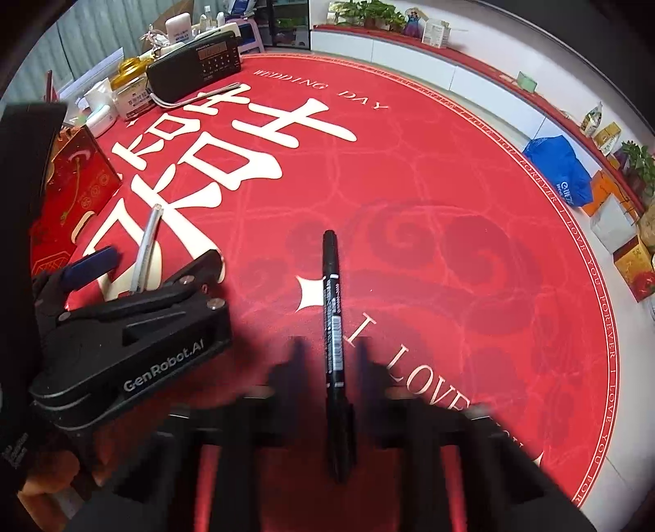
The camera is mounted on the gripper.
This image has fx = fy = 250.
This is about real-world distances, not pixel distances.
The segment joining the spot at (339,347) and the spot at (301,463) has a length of 7 centimeters.
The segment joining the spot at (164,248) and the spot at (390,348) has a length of 17 centimeters.
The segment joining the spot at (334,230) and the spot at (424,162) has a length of 11 centimeters.
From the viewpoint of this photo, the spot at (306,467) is 10 centimeters away.
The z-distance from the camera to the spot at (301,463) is 10 centimeters.
